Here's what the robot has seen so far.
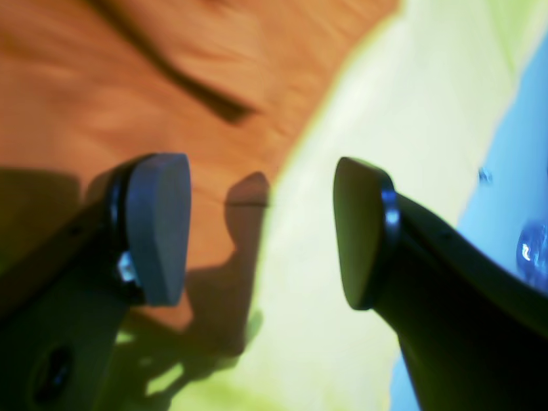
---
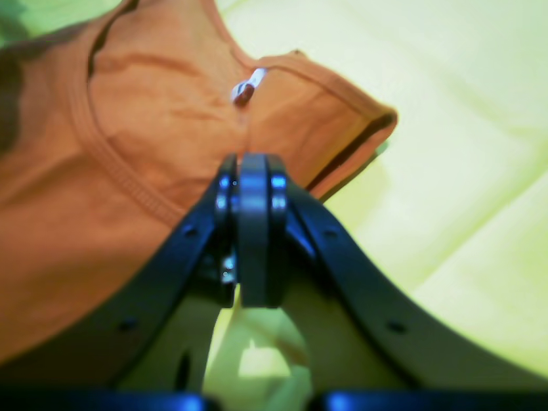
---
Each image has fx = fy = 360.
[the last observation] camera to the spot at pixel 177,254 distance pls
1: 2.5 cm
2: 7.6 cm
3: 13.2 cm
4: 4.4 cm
2
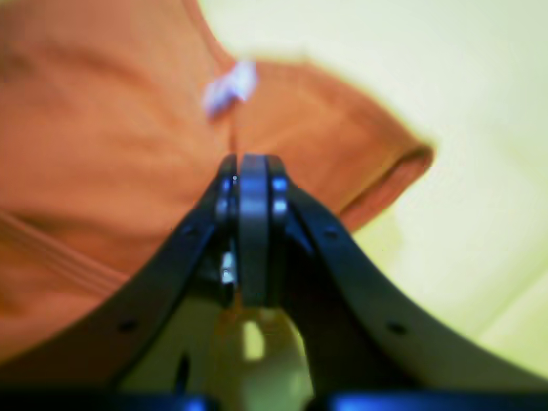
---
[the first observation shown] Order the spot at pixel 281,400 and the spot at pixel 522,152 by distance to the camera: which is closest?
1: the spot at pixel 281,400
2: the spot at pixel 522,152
1
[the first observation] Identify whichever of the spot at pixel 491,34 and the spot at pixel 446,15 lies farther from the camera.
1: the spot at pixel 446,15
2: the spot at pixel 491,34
2
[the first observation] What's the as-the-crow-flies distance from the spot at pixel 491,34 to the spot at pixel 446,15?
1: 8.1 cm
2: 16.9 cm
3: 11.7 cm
1
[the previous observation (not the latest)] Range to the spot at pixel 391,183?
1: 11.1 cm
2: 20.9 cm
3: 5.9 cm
2
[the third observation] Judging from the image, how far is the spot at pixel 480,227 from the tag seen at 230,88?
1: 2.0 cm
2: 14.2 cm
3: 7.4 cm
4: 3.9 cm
2
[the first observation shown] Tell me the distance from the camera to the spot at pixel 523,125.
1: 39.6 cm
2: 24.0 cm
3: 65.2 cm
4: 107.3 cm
1
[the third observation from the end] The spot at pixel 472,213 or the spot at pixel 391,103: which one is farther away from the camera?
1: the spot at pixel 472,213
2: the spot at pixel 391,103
1
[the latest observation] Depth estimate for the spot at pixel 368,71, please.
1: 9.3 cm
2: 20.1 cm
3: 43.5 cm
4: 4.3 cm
2
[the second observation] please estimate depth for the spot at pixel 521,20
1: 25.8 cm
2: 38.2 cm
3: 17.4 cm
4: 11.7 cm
1
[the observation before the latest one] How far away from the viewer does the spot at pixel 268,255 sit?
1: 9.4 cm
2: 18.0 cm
1
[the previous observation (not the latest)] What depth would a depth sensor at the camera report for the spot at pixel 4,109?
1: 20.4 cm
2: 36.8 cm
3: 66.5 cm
1
